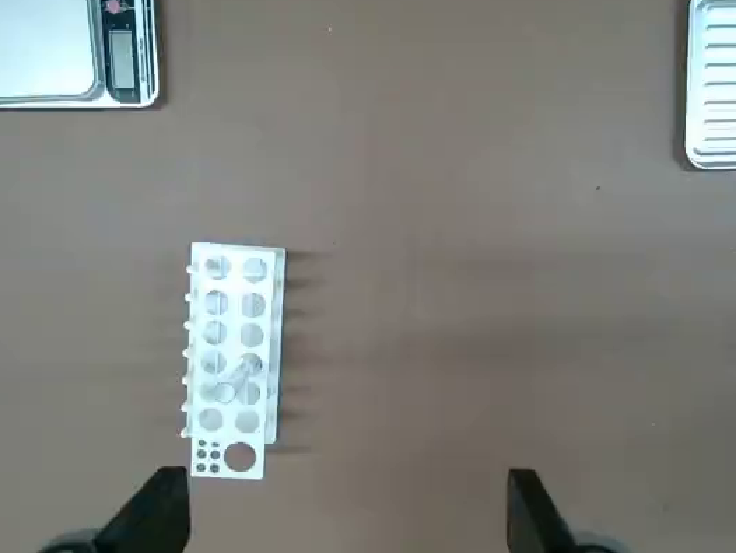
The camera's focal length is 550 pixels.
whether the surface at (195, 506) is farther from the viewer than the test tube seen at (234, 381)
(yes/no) yes
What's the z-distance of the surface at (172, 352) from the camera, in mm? 601 mm
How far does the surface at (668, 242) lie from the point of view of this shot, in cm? 61.0 cm
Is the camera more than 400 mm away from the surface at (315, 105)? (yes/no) yes
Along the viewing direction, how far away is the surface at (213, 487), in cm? 61.6 cm
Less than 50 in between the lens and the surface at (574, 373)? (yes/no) yes
